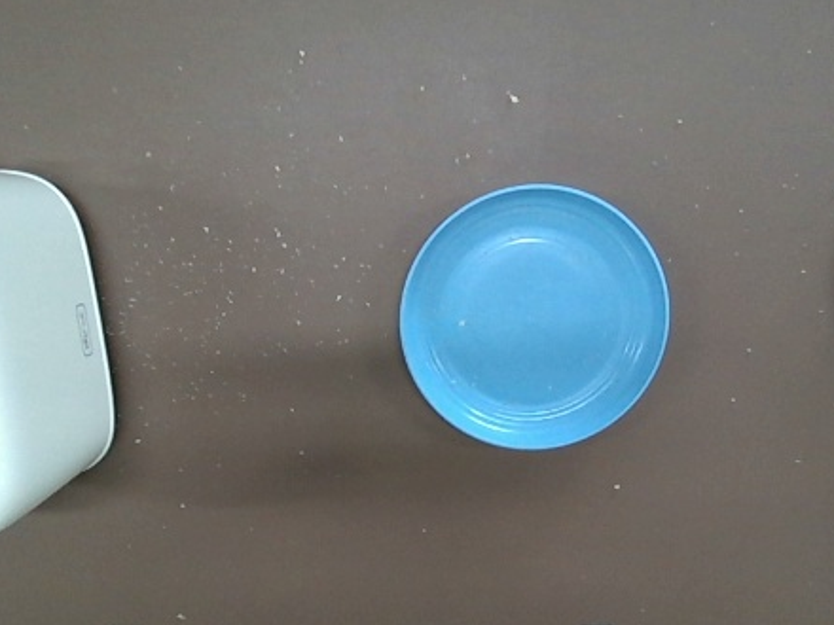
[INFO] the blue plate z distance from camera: 55.2 cm
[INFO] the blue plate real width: 19.7 cm
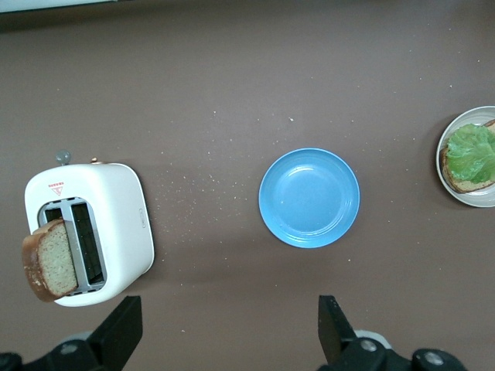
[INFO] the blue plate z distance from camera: 60.2 cm
